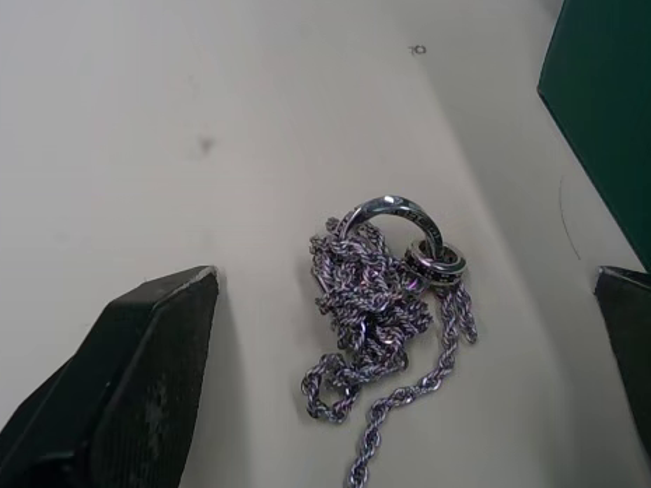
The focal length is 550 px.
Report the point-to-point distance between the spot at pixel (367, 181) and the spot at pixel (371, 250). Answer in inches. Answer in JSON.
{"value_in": 1}
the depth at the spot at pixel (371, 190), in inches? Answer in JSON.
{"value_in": 5}
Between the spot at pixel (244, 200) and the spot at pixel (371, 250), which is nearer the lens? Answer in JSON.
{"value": "spot at pixel (371, 250)"}
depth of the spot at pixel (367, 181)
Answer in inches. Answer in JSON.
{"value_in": 5}
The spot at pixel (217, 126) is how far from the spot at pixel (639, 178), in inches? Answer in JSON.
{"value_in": 4}
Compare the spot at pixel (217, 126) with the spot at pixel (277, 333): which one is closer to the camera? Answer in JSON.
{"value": "spot at pixel (277, 333)"}
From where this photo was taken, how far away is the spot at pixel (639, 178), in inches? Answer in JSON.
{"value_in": 4}
